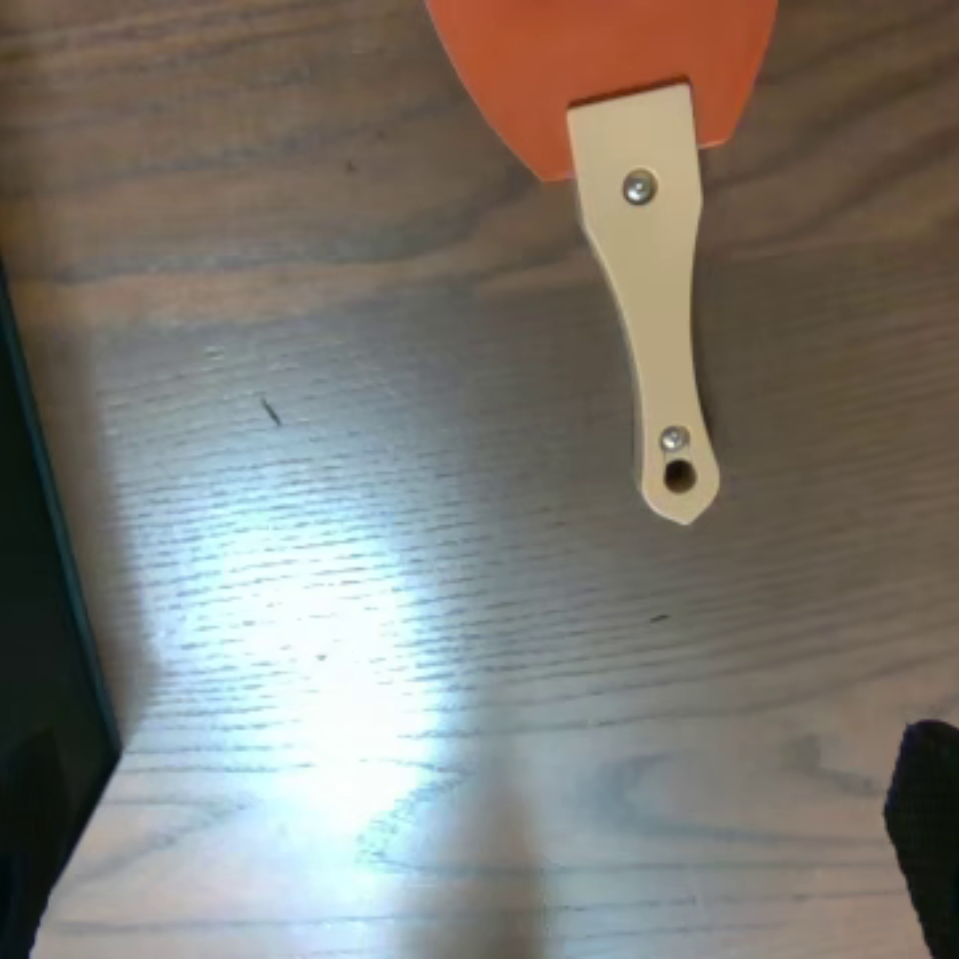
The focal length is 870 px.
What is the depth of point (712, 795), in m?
0.332
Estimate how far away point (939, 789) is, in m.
0.086
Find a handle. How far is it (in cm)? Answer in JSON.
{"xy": [630, 131], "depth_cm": 23.2}
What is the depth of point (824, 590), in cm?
30.2
